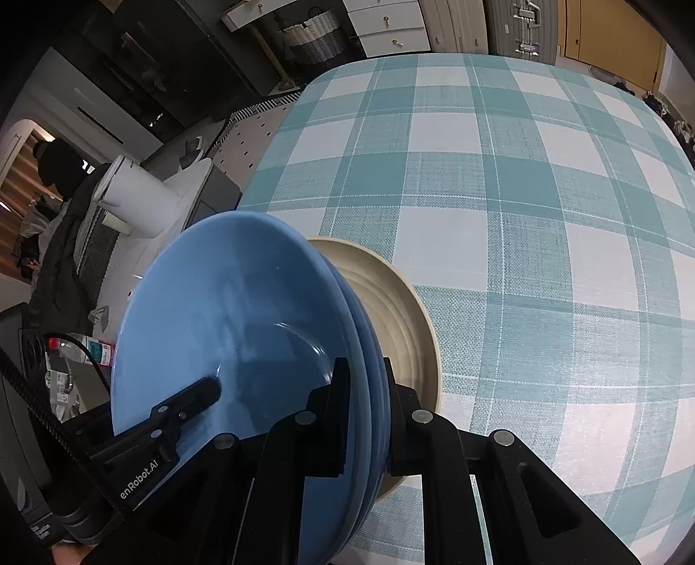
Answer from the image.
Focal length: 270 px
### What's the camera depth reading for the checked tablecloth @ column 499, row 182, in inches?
7.8

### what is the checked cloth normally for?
It covers a table to protect and decorate it.

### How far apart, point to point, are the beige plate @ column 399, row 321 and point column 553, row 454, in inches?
6.1

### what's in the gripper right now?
a blue plate or shallow bowl

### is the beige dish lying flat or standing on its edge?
lying flat

